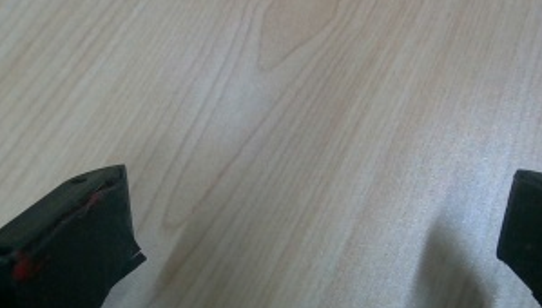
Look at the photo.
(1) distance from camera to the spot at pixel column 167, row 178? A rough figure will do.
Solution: 12 cm
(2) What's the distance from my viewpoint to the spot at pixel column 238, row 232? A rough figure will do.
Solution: 11 cm
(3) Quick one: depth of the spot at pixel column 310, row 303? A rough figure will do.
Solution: 10 cm
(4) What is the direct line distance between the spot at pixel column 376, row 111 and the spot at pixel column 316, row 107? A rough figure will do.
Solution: 2 cm
